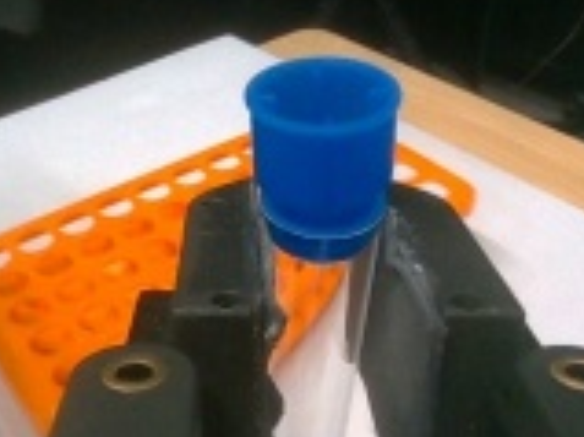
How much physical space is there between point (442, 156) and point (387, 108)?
471 mm

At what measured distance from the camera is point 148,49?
53.26 inches

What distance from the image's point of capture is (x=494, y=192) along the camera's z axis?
1.624ft

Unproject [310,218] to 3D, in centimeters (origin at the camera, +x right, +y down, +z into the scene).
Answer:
(0.2, 0.0, 7.2)

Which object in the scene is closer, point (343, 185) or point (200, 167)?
point (343, 185)

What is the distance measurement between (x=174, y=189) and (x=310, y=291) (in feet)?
1.142

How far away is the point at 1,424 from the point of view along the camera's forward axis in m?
0.353

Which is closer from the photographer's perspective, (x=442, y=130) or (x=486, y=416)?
(x=486, y=416)

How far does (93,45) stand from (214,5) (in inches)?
11.47

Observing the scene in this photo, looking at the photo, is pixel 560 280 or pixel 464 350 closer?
pixel 464 350

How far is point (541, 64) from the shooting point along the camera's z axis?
164.6cm

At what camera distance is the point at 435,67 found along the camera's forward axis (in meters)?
1.750

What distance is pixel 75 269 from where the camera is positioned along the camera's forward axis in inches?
14.34

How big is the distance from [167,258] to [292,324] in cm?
29.5

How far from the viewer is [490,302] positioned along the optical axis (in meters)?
0.076

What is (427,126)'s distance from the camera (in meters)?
0.593

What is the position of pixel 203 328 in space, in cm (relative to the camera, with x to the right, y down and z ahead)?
(-0.8, 1.0, 7.4)

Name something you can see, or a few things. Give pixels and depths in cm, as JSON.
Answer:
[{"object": "test tube", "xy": [310, 321], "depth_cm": 8.1}]
